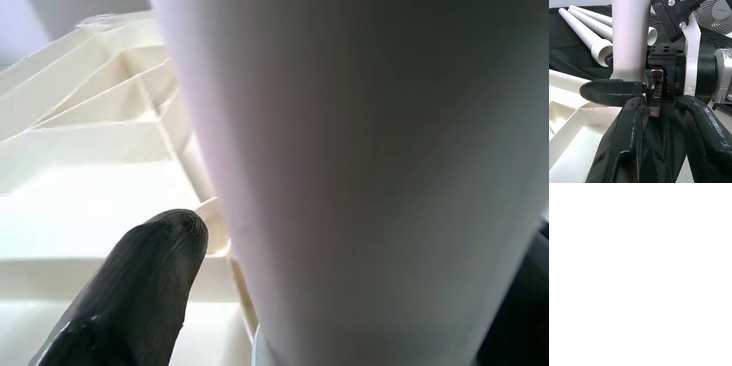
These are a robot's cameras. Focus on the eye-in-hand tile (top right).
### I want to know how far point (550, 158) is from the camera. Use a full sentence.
In this image, the depth of point (550, 158) is roughly 13.7cm.

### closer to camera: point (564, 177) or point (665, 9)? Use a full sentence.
Out of point (564, 177) and point (665, 9), closest to the camera is point (665, 9).

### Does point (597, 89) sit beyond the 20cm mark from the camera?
No.

